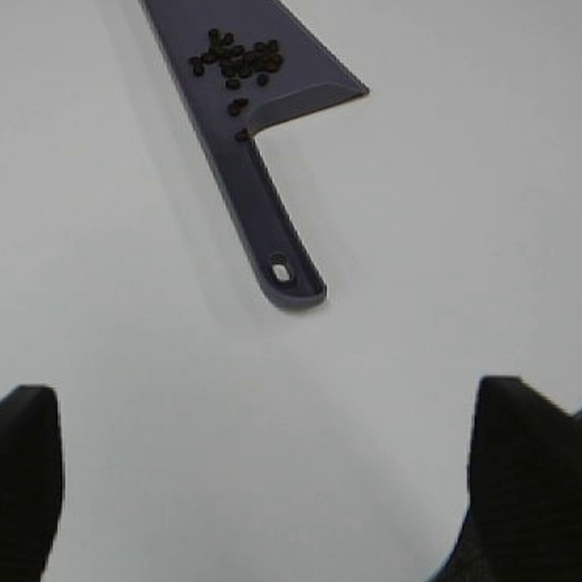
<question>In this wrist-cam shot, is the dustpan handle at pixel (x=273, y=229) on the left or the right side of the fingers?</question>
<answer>Right.</answer>
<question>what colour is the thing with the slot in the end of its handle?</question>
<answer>dark purplish grey</answer>
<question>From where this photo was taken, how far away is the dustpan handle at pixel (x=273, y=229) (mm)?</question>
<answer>Around 425 millimeters.</answer>
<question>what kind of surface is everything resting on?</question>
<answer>it's a plain, smooth, whitish surface.</answer>
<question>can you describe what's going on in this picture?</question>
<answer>a dustpan-like scoop lies near the top of the view with a cluster of small dark bean-like pieces on it. two black gripper fingers show at the lower left and right edges, and the space between them is empty.</answer>
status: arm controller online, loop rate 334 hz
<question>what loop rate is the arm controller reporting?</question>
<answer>334 hz</answer>
